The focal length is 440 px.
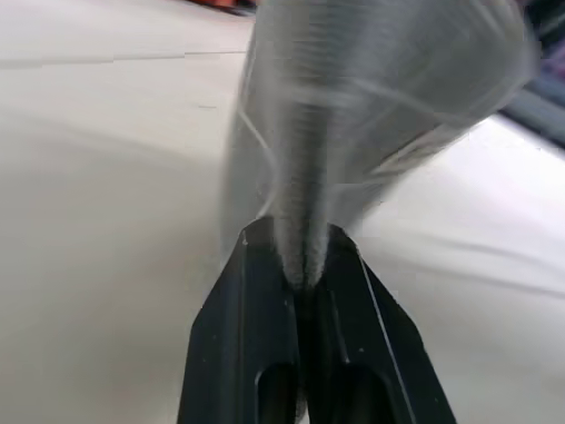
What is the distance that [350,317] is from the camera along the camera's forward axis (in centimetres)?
6.3

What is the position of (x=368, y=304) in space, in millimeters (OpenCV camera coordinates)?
(12, 14, 65)

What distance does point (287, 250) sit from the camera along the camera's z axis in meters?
0.070

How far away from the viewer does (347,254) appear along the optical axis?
0.230ft

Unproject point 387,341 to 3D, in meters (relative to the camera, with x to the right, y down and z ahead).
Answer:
(0.015, 0.018, 0.062)

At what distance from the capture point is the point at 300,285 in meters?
0.068

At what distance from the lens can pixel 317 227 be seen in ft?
0.230

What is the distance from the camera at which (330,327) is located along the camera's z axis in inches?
2.45

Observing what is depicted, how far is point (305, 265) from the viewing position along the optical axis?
0.069 metres

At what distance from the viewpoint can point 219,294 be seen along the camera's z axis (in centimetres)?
6.5

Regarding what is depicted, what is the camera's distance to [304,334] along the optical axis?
6.7cm
